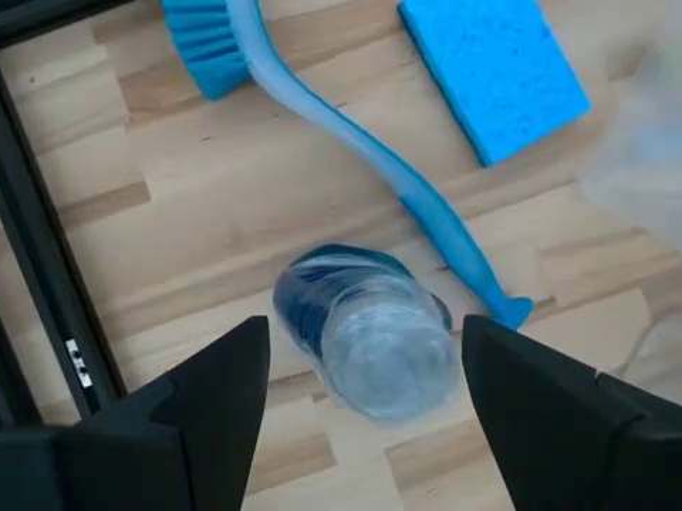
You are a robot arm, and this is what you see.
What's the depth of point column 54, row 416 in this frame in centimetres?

26.1

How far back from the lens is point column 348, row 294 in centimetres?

13.2

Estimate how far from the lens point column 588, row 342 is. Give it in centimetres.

27.6

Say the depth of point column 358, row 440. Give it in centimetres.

27.3

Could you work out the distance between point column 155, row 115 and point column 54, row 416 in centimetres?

18.5

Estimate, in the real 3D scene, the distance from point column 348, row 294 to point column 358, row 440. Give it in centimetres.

17.3

